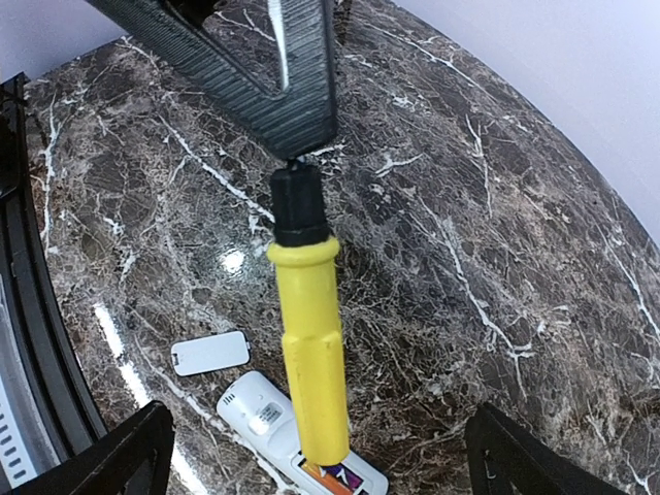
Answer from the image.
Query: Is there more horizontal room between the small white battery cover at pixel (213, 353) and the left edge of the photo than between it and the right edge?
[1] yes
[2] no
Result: [2]
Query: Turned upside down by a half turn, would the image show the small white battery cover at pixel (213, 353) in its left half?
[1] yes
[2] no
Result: [2]
